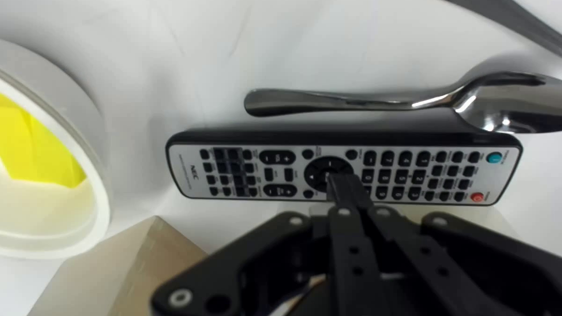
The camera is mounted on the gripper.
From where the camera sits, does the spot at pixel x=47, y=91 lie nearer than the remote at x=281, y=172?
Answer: Yes.
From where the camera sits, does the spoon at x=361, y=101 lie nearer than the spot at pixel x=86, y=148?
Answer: No.
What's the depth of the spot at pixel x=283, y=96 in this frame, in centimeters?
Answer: 19.1 centimeters.
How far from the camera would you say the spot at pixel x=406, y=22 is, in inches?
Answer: 6.5 inches.
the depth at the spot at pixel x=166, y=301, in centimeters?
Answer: 8.2 centimeters.
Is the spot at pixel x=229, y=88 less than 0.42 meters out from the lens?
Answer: Yes.
